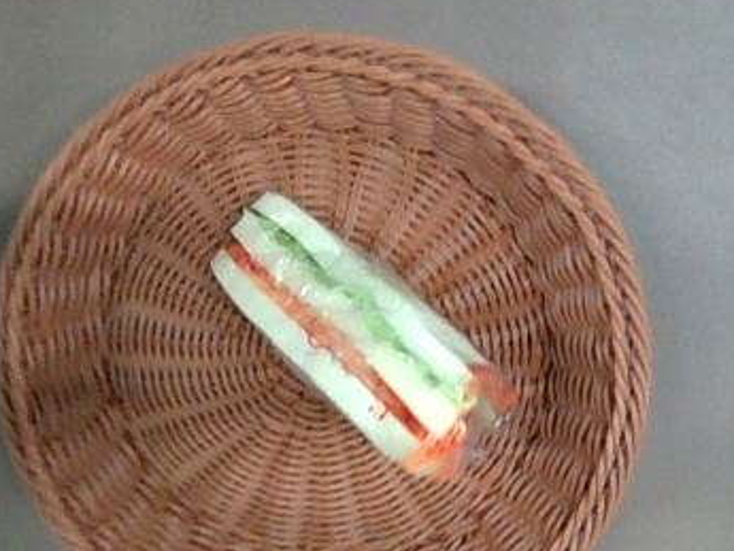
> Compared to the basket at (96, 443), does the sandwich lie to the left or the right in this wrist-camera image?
right
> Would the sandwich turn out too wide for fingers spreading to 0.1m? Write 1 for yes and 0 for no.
0
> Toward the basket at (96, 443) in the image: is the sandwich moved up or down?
down
